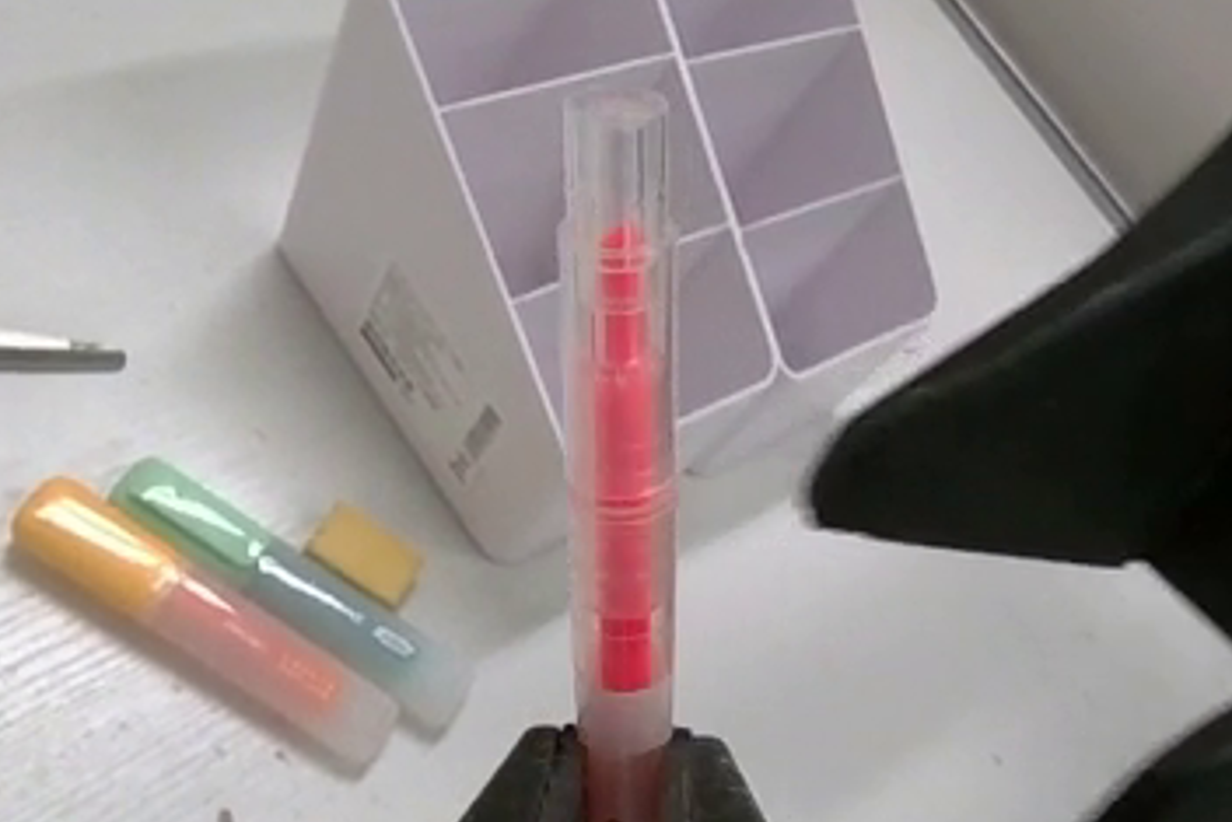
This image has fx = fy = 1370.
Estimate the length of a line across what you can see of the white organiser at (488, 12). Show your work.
True size ≈ 21.8 cm
Edges: (302, 281), (885, 105)
Size in pixels = √((885 − 302)² + (281 − 105)²) = 609 px
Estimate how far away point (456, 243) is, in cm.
38.8
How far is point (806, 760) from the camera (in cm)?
48.3
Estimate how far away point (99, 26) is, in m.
0.471
